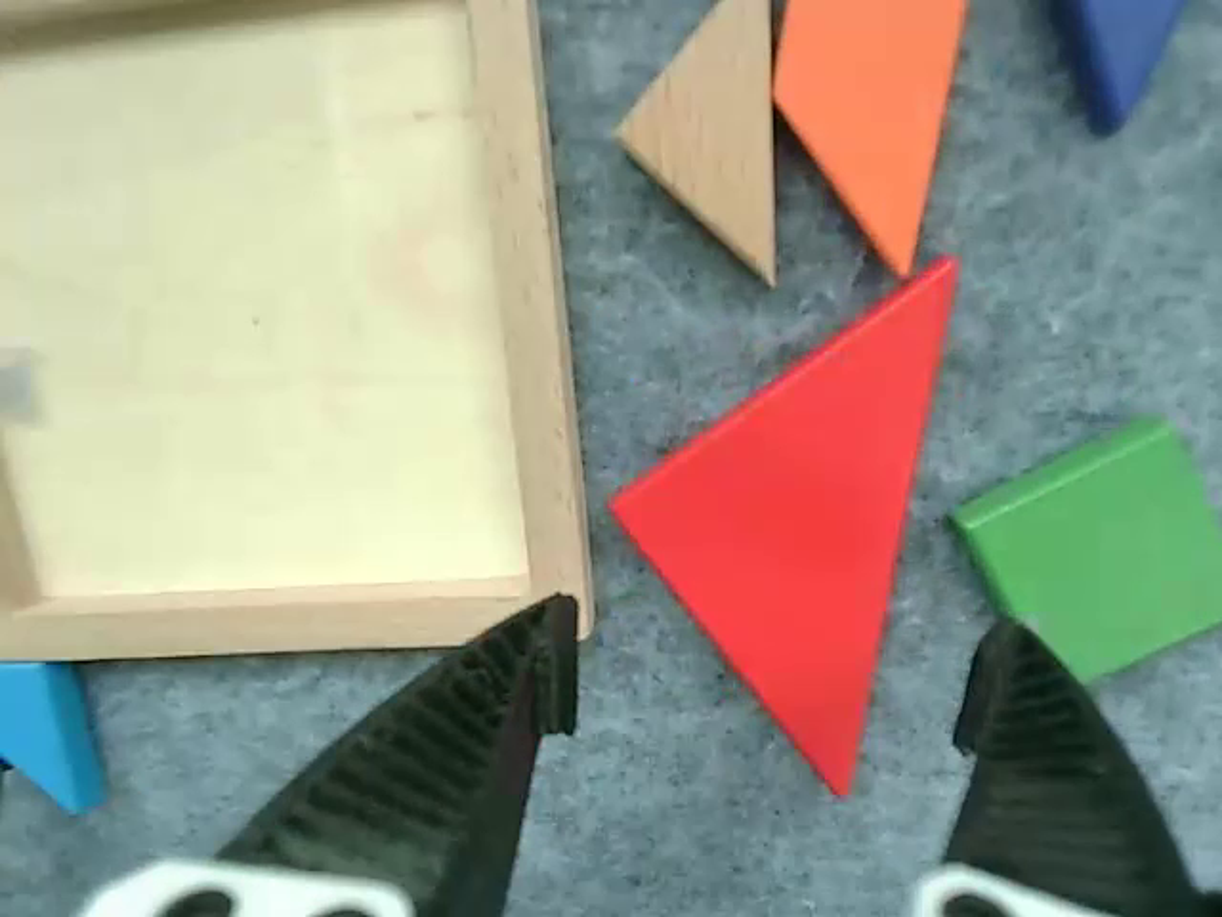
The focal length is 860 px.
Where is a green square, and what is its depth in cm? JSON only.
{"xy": [1098, 547], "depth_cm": 13.7}
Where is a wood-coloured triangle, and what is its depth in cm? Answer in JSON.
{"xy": [718, 123], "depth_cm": 13.0}
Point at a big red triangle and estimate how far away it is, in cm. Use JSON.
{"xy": [800, 514], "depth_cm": 14.2}
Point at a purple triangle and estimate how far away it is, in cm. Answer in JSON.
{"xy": [1117, 37], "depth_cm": 12.0}
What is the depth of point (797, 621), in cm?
14.6
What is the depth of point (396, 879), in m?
0.08
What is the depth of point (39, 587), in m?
0.17
